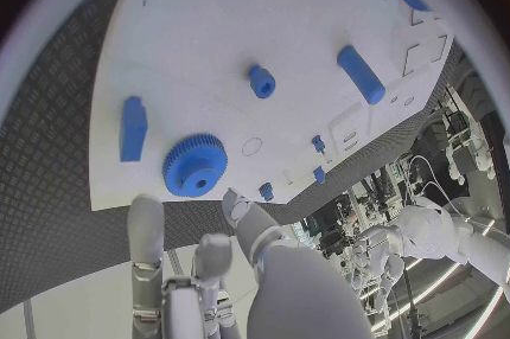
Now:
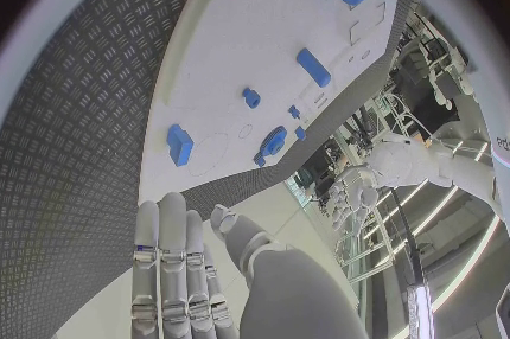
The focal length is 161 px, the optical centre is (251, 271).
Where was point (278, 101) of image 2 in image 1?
[300, 118]
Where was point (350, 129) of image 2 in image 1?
[367, 188]
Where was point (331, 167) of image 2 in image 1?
[340, 222]
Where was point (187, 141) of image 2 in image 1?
[138, 122]
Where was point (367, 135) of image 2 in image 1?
[383, 197]
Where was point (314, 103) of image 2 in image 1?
[343, 142]
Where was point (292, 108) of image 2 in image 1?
[317, 138]
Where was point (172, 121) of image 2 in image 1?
[130, 91]
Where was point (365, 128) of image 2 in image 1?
[383, 190]
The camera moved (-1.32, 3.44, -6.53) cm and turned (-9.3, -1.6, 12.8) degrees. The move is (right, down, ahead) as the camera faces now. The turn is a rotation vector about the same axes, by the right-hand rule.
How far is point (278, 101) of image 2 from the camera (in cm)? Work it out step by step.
Same point in image 1: (300, 118)
Lens distortion: too large to triangulate
Estimated depth ≈ 17.8 cm
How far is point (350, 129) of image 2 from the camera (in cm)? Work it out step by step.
Same point in image 1: (367, 188)
Lens distortion: too large to triangulate
Estimated depth ≈ 61.8 cm
